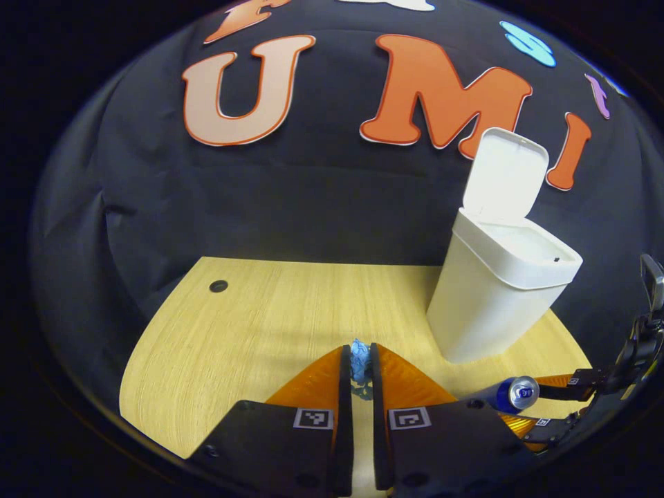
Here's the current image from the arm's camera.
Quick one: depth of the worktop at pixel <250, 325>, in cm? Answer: 41.9 cm.
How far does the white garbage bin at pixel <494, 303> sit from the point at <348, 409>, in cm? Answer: 27.8 cm.
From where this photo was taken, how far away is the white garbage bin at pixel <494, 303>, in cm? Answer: 23.5 cm.
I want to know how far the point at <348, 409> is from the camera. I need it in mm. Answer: 61 mm.
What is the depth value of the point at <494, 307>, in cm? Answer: 23.7 cm.
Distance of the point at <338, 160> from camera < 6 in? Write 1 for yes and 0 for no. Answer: 0
